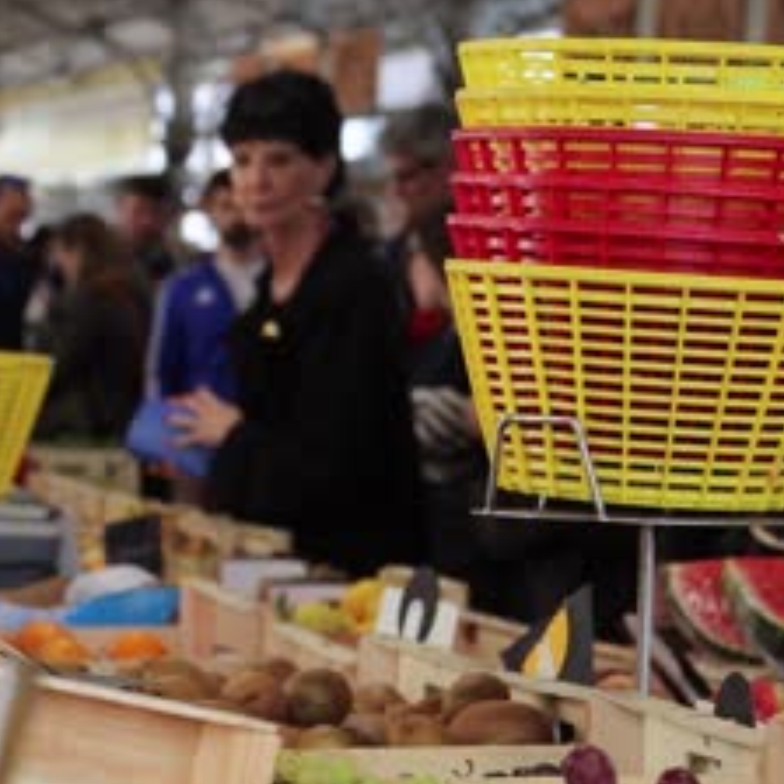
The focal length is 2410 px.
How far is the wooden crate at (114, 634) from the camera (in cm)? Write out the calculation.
Edges: (78, 639), (179, 639)
True size ≈ 15.8 cm
Size in the image = 179 - 78 = 101 px
Depth = focal length * true size / size in the image = 2410 * 15.8 / 101 = 377.0 cm
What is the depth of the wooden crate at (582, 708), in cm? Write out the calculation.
Edges: (357, 672), (762, 761)
True size ≈ 40.5 cm
Size in the image = sqrt((762 - 357)^2 + (761 - 672)^2) = 415 px
Depth = focal length * true size / size in the image = 2410 * 40.5 / 415 = 235.2 cm
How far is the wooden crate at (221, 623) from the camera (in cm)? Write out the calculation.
Edges: (177, 620), (266, 620)
True size ≈ 13.7 cm
Size in the image = 266 - 177 = 89 px
Depth = focal length * true size / size in the image = 2410 * 13.7 / 89 = 371.0 cm
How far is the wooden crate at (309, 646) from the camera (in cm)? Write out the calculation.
Edges: (263, 627), (355, 673)
True size ≈ 14.3 cm
Size in the image = sqrt((355 - 263)^2 + (673 - 627)^2) = 103 px
Depth = focal length * true size / size in the image = 2410 * 14.3 / 103 = 334.6 cm
